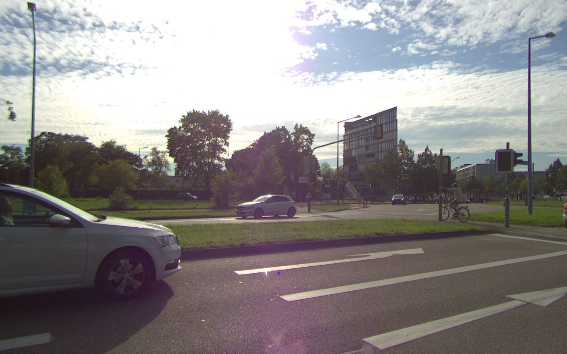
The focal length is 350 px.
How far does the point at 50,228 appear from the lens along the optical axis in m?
3.93

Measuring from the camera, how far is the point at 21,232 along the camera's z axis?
3.74 m

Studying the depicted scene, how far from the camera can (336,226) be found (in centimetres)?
1141

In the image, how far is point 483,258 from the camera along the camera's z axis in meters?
7.60

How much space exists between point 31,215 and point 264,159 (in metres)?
36.9

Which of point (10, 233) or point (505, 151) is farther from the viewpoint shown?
point (505, 151)

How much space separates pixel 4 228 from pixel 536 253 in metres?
10.2

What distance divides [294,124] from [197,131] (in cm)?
2103

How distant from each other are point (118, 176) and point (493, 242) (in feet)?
247

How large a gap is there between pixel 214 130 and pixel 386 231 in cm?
6723

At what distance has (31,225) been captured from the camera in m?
3.78

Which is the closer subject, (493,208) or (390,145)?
(493,208)

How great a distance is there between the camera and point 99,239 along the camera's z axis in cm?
414

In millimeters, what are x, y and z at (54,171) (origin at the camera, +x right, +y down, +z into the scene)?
(-34810, -860, 50808)

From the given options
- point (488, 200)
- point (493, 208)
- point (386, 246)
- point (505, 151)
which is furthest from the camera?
point (488, 200)

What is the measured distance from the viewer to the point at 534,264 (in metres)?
7.17

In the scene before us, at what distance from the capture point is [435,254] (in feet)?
25.8

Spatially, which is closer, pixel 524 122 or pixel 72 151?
pixel 524 122

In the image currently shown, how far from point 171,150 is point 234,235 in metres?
72.1

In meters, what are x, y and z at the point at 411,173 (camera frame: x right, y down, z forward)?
(26.99, -0.67, 74.82)

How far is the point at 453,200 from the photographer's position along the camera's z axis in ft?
58.2

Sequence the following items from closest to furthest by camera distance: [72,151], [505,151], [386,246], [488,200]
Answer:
[386,246]
[505,151]
[488,200]
[72,151]

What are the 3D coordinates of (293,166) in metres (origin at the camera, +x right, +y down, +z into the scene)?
(2.02, -2.17, 73.82)
